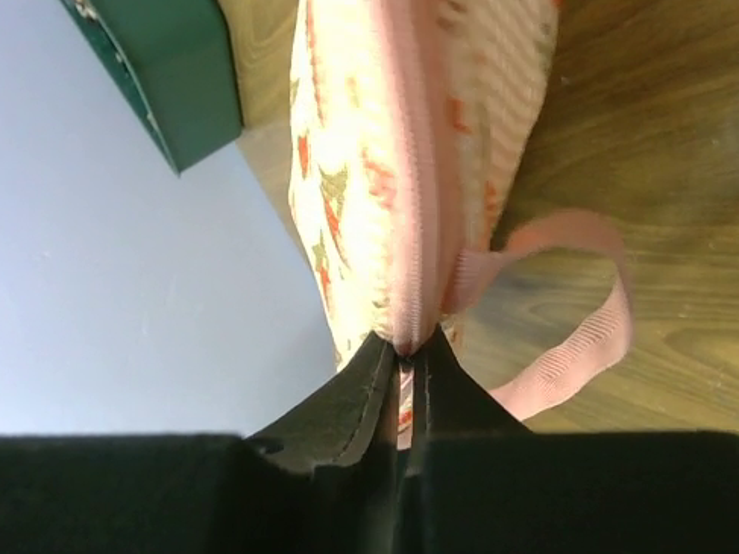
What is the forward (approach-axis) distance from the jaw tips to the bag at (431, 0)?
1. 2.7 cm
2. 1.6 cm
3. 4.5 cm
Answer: 2
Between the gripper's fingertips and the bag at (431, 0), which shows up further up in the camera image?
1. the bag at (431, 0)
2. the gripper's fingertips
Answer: 1
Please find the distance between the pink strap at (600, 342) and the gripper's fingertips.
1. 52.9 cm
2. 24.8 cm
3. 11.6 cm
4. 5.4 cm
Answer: 3
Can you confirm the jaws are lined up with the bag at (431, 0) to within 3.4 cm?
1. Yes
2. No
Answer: 2
